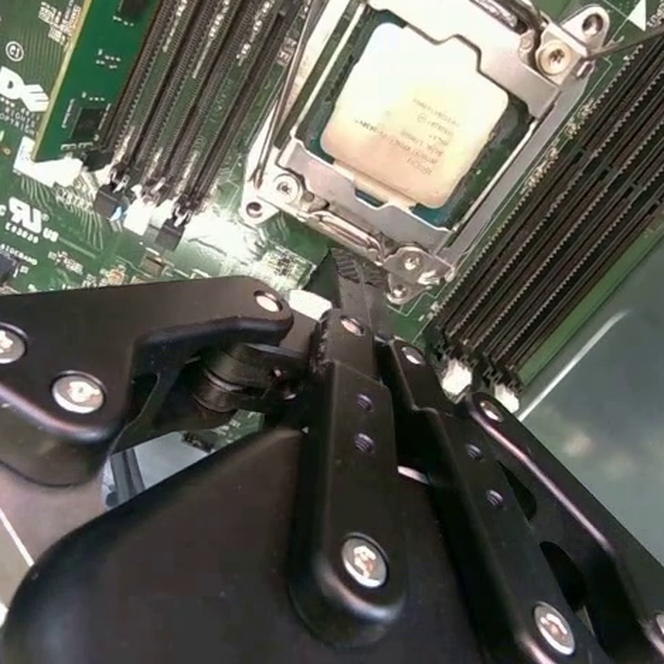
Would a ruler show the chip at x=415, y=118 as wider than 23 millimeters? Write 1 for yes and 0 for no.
1
